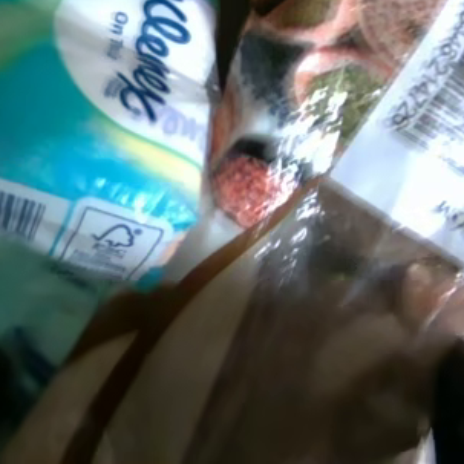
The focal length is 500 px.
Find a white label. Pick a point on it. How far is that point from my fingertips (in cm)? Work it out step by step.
Where the fingertips would meet: at (192, 366), depth ≈ 9.5 cm
White label: at (140, 91), depth ≈ 6.7 cm
Ahead = object depth - fingertip depth = 6.7 - 9.5 = -2.8 cm
Right of the fingertips ≈ -0.7 cm
Down from the fingertips ≈ -4.7 cm
Straight-line distance = √(ahead² + right² + down²) = √((-2.8)² + (-0.7)² + (-4.7)²) = 5.5 cm
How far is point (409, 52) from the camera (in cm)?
6.8
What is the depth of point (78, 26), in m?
0.064
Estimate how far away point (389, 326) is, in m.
0.072
